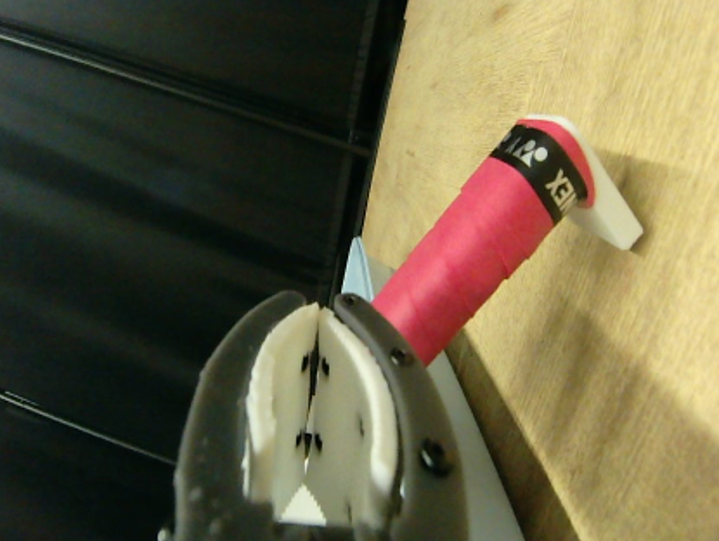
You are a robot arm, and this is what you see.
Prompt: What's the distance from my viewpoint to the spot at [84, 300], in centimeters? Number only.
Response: 68.4

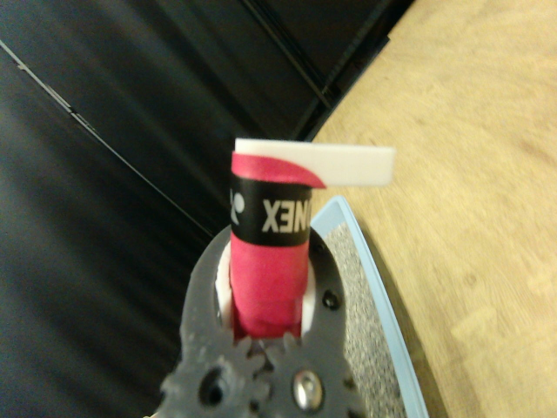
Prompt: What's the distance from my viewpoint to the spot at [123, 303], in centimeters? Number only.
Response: 62.2

